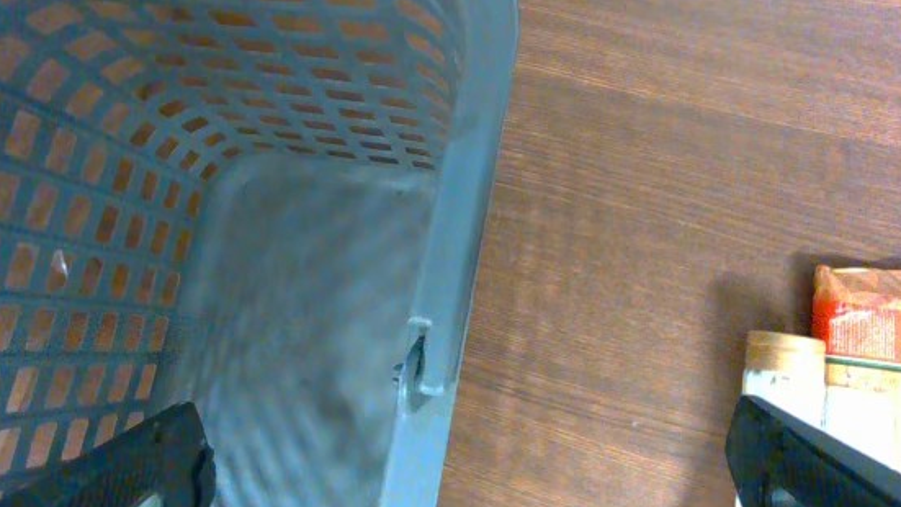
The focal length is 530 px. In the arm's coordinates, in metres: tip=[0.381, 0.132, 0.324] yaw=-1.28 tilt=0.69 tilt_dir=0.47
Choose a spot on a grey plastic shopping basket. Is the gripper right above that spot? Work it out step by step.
Grey plastic shopping basket: at (228, 102)
Going straight down, the gripper lands at: (530, 378)
Gap right in the picture ≈ -0.194 m
Gap up in the picture ≈ 0.180 m
Picture right, in the arm's axes = (cos(yaw), sin(yaw)) = (cos(-1.28), sin(-1.28)) = (0.287, -0.958)
Picture up, in the arm's axes = (-sin(yaw), cos(yaw)) = (0.958, 0.287)
Move = gap right × picture right + gap up × picture up = -0.194 × (0.287, -0.958) + 0.180 × (0.958, 0.287) = (0.117, 0.238) m
Target = tip + move = (0.381, 0.132) + (0.117, 0.238) = (0.498, 0.370) m
Length of the move = √(0.117² + 0.238²) = 0.265 m
Lined up (within 0.02 m)? 0.265 ≥ 0.02, so no
